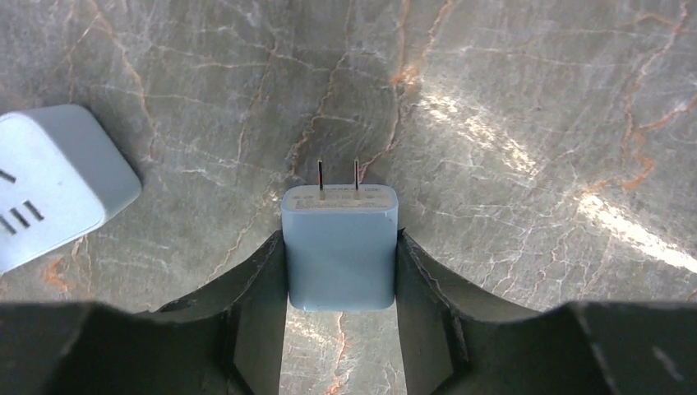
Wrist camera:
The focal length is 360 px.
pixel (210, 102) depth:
5.2 inches
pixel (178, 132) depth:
5.4 inches
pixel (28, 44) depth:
5.0 inches
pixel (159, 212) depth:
6.0 inches
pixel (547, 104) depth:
5.1 inches
